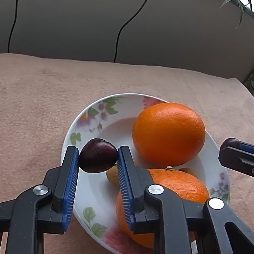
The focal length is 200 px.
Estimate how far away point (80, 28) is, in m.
0.40
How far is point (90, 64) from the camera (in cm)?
30.1
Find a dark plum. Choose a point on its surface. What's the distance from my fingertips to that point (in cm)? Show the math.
Where the fingertips would meet: at (97, 153), depth ≈ 13.1 cm
Dark plum: at (97, 155), depth ≈ 11.1 cm
Ahead = object depth - fingertip depth = 11.1 - 13.1 = -2.0 cm
Right of the fingertips ≈ 0.0 cm
Down from the fingertips ≈ -0.4 cm
Distance = √(ahead² + right² + down²) = √((-2.0)² + 0.0² + (-0.4)²) = 2.0 cm
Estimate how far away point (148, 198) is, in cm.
7.5
